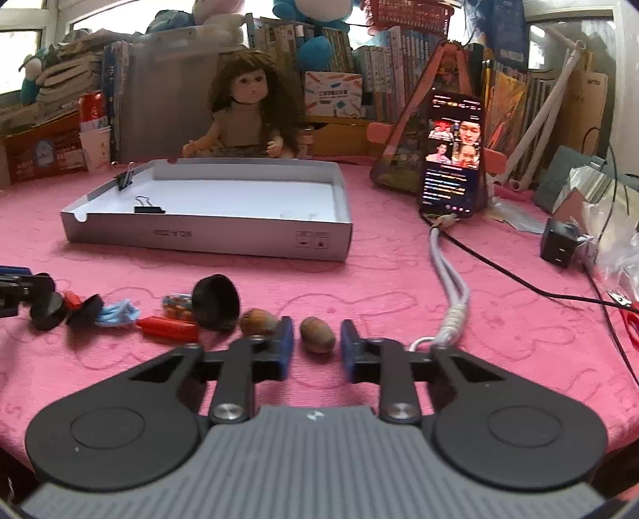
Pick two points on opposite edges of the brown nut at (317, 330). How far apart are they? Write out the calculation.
True span ≈ 2.1 cm
Edges: (317, 317), (317, 354)
Span in the image = 354 - 317 = 37 px
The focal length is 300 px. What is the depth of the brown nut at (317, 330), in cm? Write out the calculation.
Distance = focal length · true span / span in the image = 300 · 2.1 / 37 = 17.0 cm
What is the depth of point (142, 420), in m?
0.047
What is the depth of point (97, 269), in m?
0.210
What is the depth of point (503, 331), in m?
0.181
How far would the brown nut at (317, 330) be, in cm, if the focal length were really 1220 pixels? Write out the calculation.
Distance = focal length · true span / span in the image = 1220 · 2.1 / 37 = 69.2 cm
